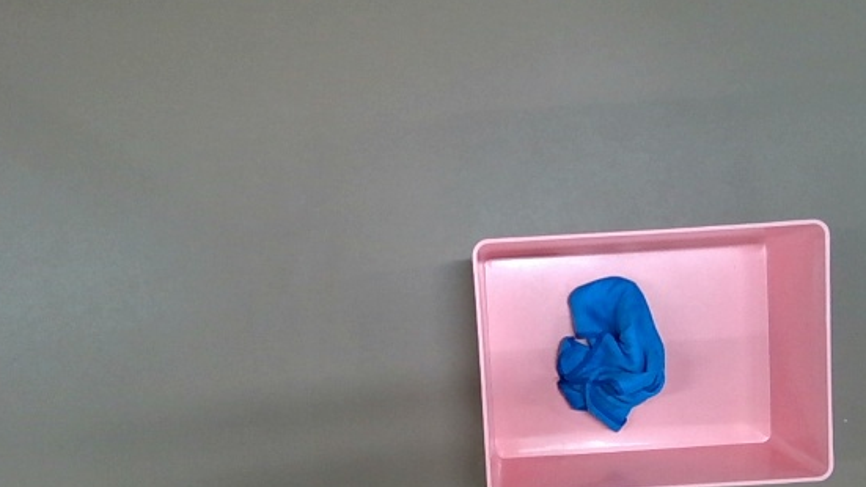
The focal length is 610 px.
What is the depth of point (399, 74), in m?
0.630
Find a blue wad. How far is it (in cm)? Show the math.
Location: (610, 354)
Edge pixels: (611, 277), (611, 429)
Span in pixels = 429 - 277 = 152 px
Real span ≈ 15.8 cm
Distance from the camera = focal length × real span / span in pixels = 610 × 15.8 / 152 = 63.4 cm
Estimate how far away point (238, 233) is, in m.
0.645
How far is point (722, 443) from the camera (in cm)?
65.4
